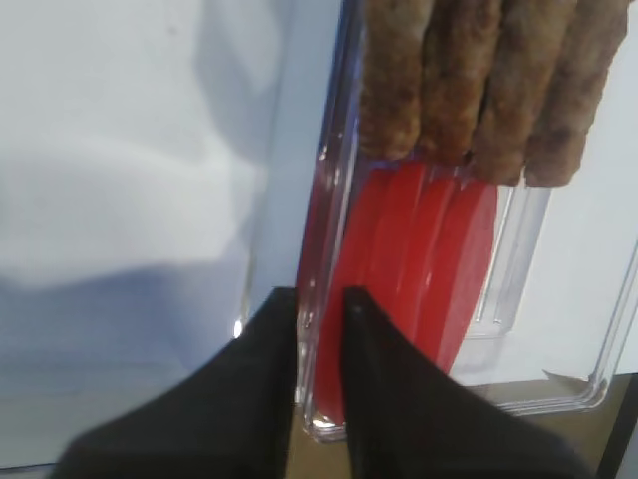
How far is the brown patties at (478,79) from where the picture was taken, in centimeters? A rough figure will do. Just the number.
11
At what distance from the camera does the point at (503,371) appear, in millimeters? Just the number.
251
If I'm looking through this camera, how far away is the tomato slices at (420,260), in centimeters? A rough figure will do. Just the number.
14
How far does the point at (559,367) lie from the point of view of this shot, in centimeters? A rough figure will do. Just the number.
27
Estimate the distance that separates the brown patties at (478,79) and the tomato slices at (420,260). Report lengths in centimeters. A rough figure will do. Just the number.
5
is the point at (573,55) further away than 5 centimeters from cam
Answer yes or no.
Yes
